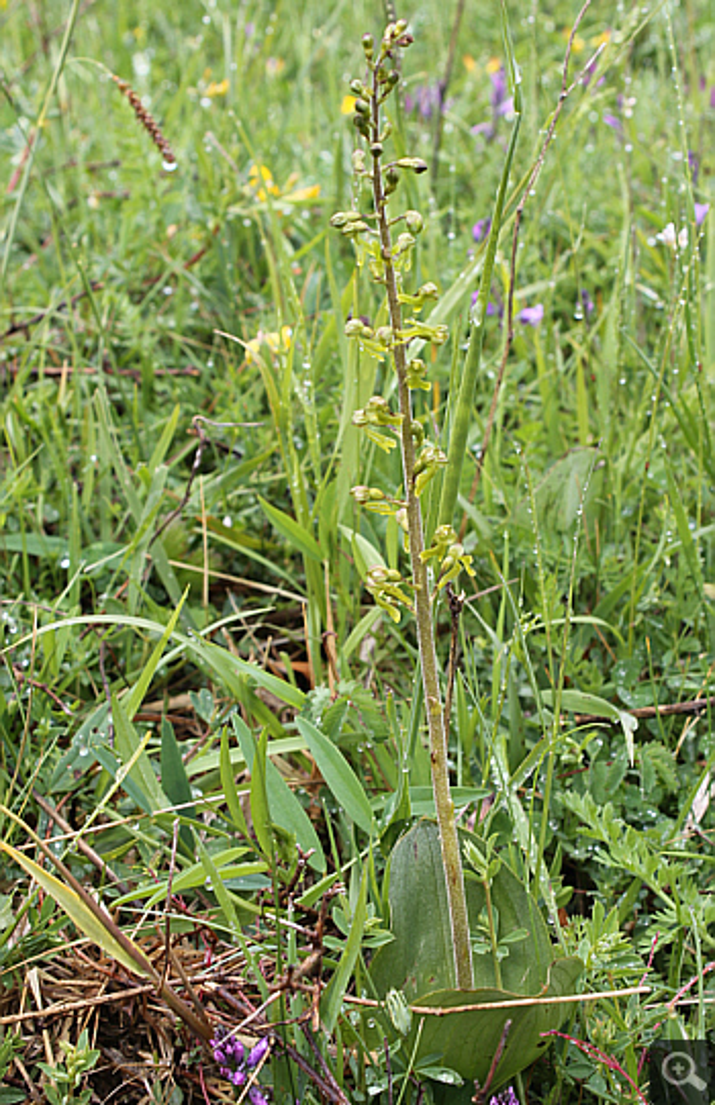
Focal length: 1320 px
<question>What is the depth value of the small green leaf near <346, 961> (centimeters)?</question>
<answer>Maybe 45.2 cm.</answer>
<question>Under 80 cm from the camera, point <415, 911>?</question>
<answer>yes</answer>
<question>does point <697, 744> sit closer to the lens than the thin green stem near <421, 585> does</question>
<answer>no</answer>
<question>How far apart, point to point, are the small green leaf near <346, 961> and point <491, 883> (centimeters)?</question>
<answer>About 6.5 cm.</answer>
